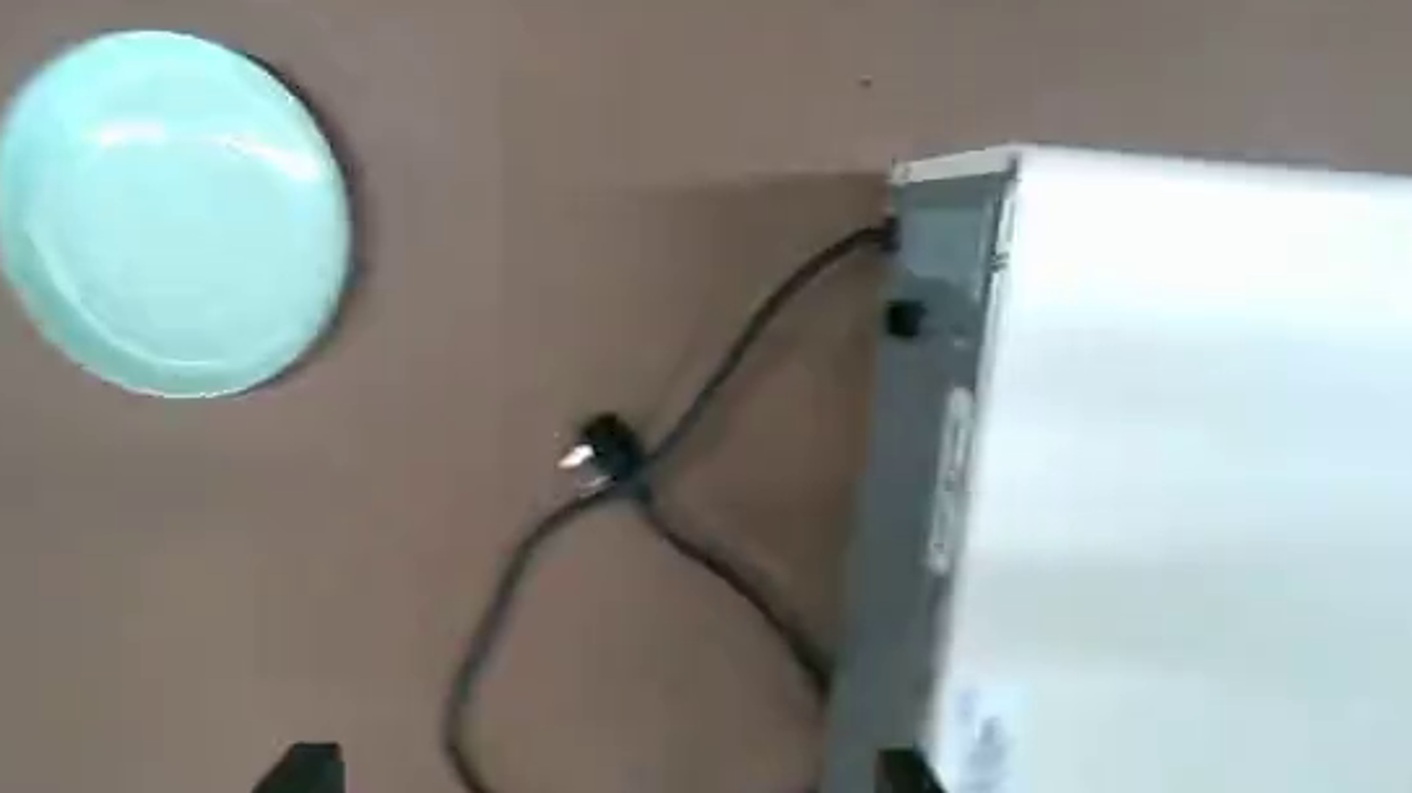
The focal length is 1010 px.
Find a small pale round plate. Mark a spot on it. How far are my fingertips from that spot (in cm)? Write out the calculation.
Where the fingertips would meet: pixel (614, 770), depth ≈ 15.6 cm
Small pale round plate: pixel (170, 219), depth ≈ 52.7 cm
Ahead = object depth − fingertip depth = 52.7 − 15.6 = 37.1 cm
Right of the fingertips ≈ -25.3 cm
Down from the fingertips ≈ -16.8 cm
Distance = √(ahead² + right² + down²) = √(37.1² + (-25.3)² + (-16.8)²) = 47.9 cm
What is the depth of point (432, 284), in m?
0.540
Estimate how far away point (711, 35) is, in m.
0.511
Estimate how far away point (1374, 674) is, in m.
0.367
